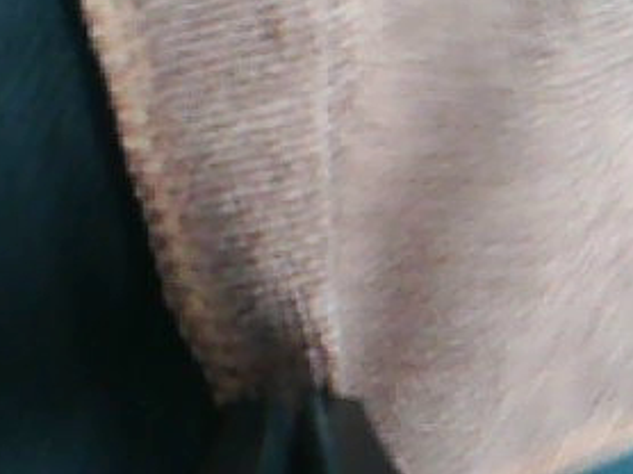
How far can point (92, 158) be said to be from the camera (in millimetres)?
129

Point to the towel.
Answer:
[588,33]

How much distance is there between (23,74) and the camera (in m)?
0.123

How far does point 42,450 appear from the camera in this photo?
0.430 ft

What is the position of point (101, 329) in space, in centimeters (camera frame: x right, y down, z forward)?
(-2.6, 1.1, 13.3)

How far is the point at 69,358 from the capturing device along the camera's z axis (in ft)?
0.432

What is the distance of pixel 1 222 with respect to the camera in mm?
124

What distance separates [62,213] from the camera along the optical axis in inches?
5.05

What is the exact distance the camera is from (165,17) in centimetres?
12.6

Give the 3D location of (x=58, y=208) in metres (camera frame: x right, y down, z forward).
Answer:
(-0.030, -0.003, 0.128)

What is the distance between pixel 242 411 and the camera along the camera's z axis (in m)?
0.113
